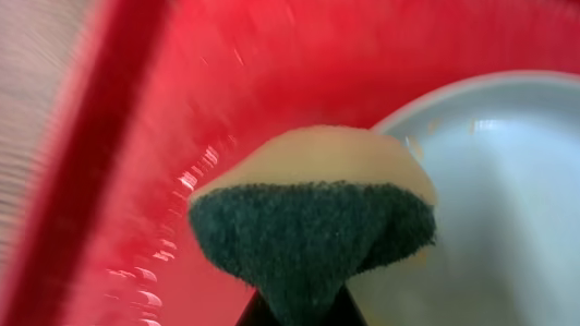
left or right for the red tray at column 242, row 49
Left
How far left or right should I steer the arm to line up with the sponge at column 315, row 215?
Right 0.1 inches
In this picture, how far from the camera is the red tray at column 242, row 49?
4.6 inches
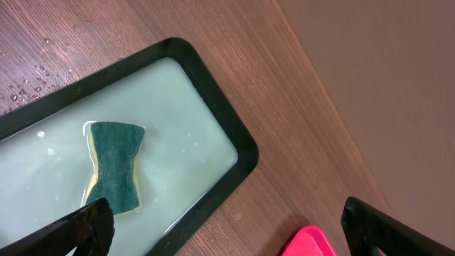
left or right for the sponge at column 116, row 138
Left
In this picture, how far from the camera is the sponge at column 116, row 138?
8.7 inches
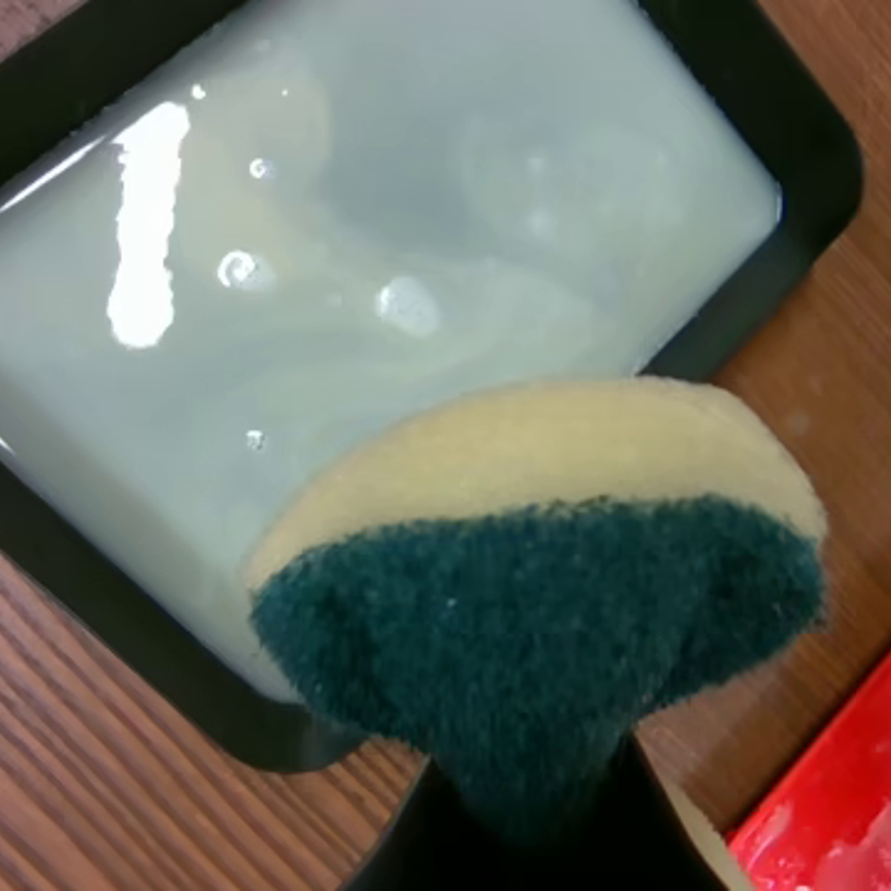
In this picture, how far from the camera is the sponge at column 535, row 568?
2.6 inches
